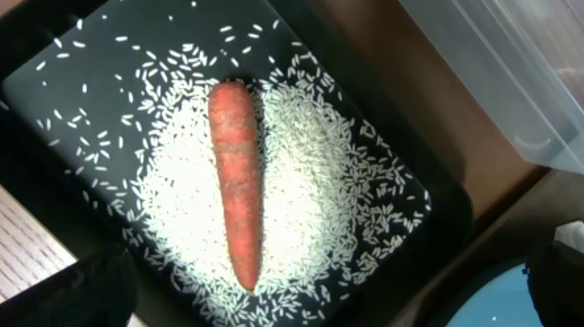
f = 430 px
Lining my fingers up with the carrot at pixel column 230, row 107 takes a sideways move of 2.3 inches left.
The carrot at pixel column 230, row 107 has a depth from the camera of 10.0 inches.
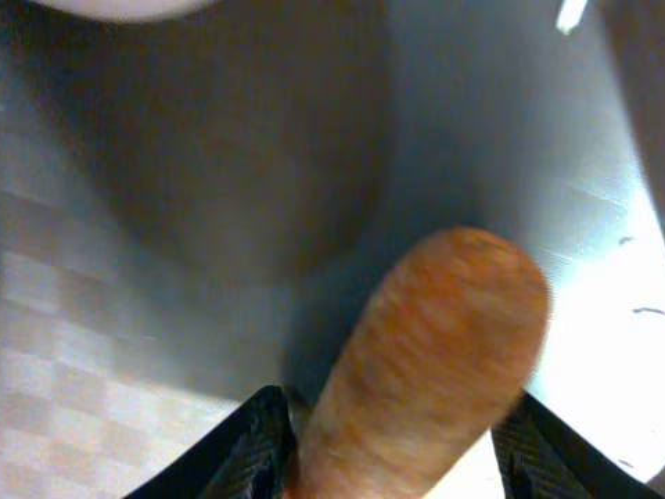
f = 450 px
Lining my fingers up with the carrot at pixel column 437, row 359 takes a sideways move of 0.4 inches right.
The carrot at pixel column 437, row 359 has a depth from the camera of 2.9 inches.
